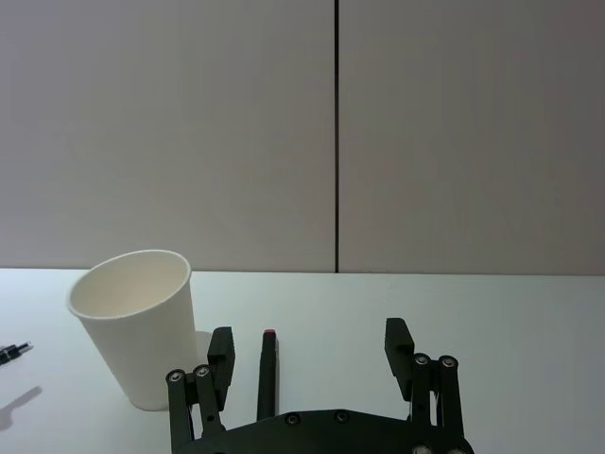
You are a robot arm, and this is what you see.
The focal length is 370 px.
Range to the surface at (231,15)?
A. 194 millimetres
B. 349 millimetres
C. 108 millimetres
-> B
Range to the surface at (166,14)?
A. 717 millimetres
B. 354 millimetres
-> B
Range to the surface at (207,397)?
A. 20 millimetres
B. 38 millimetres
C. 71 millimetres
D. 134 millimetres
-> D
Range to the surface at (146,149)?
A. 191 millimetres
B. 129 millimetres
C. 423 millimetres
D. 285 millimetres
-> C
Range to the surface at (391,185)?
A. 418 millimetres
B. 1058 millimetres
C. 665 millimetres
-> A
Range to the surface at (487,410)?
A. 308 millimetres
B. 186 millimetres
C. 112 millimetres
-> A
